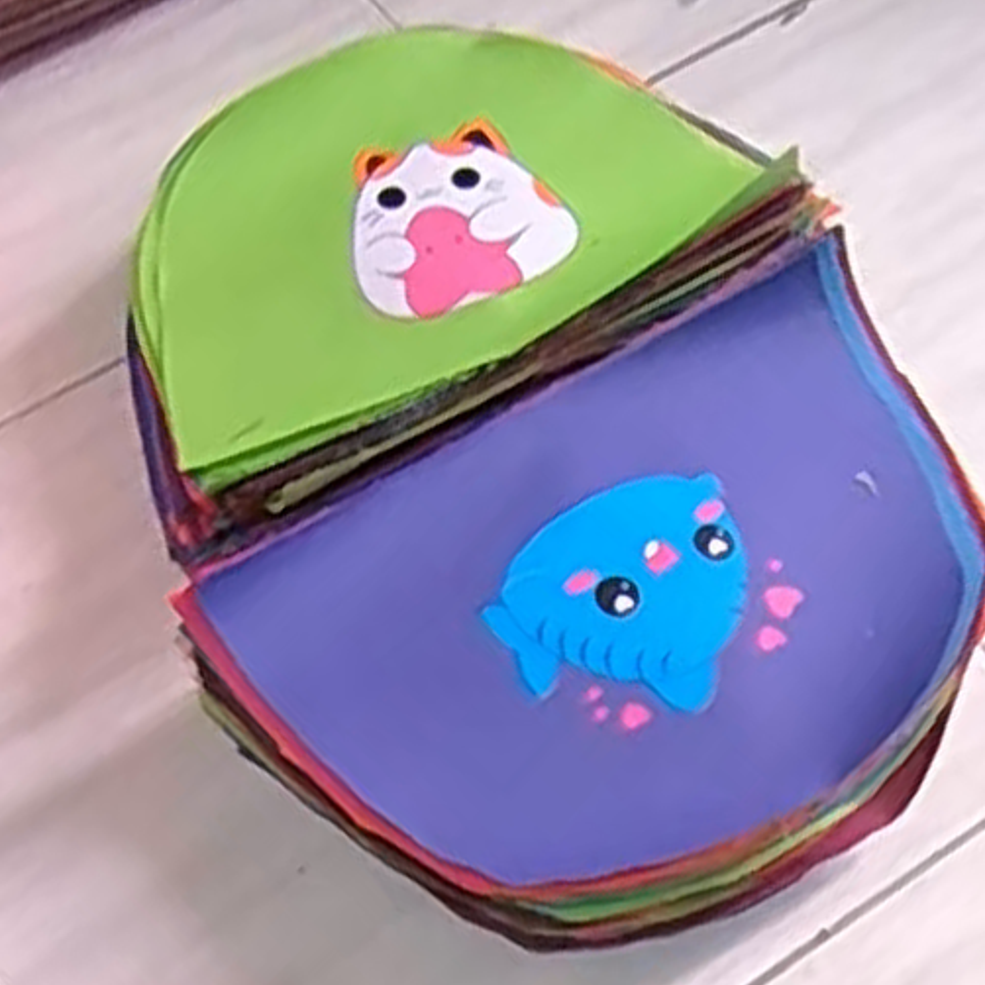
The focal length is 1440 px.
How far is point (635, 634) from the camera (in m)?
0.535
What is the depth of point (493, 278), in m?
0.628
